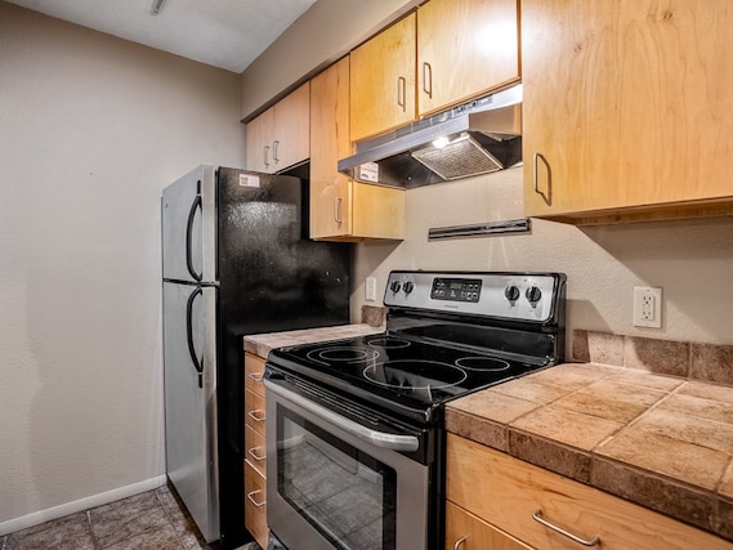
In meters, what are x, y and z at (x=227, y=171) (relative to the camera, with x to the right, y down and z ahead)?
(-0.62, -0.46, 1.81)

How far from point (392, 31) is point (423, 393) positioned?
139 cm

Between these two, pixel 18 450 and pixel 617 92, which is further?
pixel 18 450

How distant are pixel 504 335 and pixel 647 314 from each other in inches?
16.7

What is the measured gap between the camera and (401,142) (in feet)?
4.46

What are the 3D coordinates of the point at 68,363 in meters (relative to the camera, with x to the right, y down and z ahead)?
(-1.58, 0.47, 2.16)

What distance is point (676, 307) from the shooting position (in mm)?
1145

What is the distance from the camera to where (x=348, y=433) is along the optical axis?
43.2 inches

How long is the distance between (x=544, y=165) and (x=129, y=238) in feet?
7.26

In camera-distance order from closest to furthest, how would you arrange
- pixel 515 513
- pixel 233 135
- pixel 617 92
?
pixel 515 513, pixel 617 92, pixel 233 135

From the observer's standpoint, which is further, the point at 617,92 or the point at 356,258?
the point at 356,258

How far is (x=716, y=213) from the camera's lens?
1046 millimetres

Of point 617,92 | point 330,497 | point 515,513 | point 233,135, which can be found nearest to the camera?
point 515,513

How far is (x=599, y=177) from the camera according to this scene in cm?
99

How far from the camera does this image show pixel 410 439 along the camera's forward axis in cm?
92

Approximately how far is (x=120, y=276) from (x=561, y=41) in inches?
92.7

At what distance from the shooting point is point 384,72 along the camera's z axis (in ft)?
5.32

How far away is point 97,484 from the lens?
7.33 ft

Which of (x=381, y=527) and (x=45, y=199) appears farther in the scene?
(x=45, y=199)

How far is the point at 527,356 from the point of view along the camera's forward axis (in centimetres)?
135

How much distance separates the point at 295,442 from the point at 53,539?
1.54 m

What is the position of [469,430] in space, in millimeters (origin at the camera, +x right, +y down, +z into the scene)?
(223, 336, 871)

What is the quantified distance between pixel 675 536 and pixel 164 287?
2.46 metres
